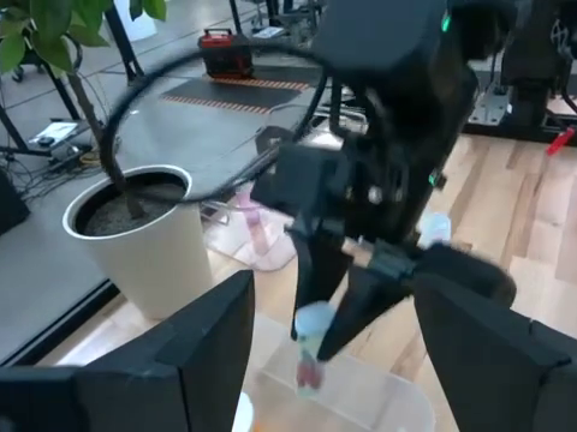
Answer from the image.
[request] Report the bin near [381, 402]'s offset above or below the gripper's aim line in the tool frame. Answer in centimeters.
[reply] Shift 20.7 cm down.
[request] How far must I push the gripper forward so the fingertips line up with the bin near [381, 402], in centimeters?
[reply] About 16.4 cm.
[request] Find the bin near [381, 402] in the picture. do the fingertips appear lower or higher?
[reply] In the picture, the fingertips appear higher than the bin near [381, 402].
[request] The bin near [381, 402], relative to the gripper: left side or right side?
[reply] My answer: right.
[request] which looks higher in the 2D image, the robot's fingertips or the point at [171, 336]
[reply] In the 2D image, the robot's fingertips appear higher than the point at [171, 336].
